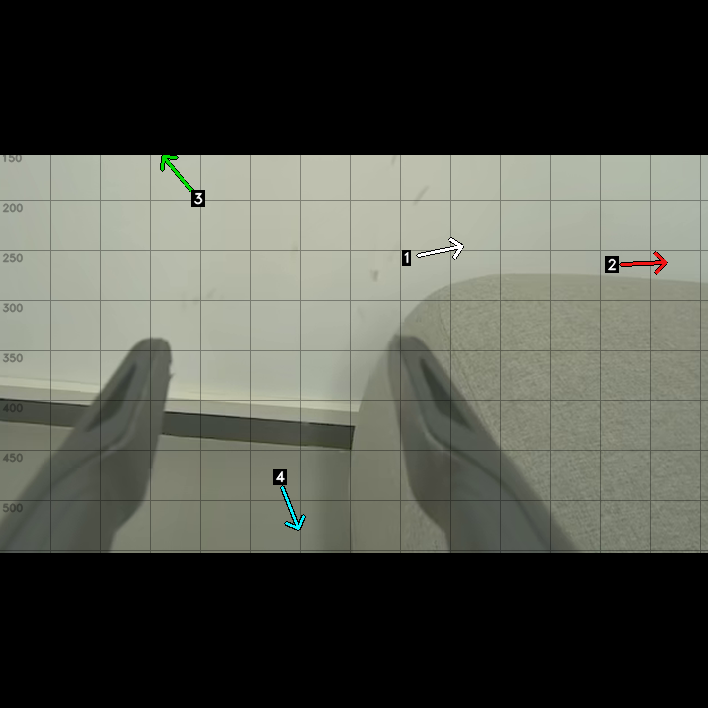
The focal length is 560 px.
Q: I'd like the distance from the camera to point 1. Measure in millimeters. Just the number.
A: 570
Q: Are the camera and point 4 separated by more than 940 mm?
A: no
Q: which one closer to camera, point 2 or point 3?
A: point 3
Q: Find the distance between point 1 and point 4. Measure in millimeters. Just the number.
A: 350
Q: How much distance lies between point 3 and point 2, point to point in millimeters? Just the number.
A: 516
